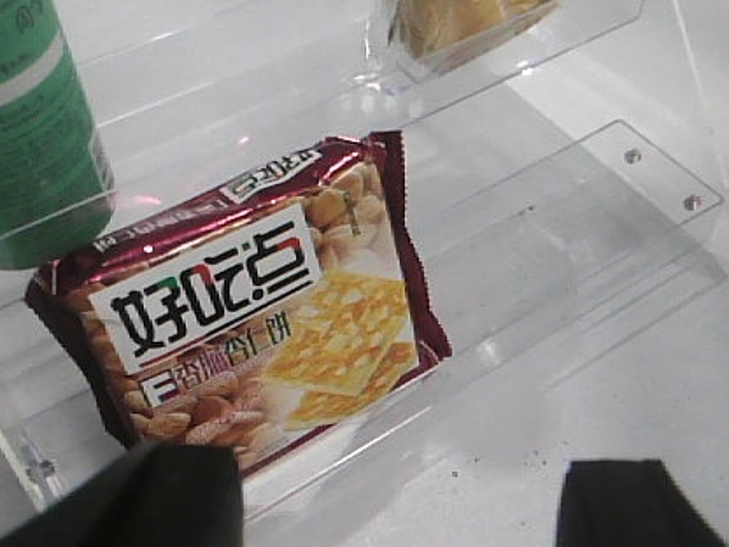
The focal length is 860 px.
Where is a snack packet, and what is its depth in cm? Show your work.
Pixel: (247, 316)
Endpoints: (93, 391), (412, 247)
Span in the image = √((412 - 93)² + (391 - 247)²) = 350 px
Physical span ≈ 13.6 cm
Depth = focal length · physical span / span in the image = 860 · 13.6 / 350 = 33.4 cm
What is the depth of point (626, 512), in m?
0.10
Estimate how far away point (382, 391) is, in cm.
38.0
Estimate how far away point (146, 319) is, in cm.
29.8
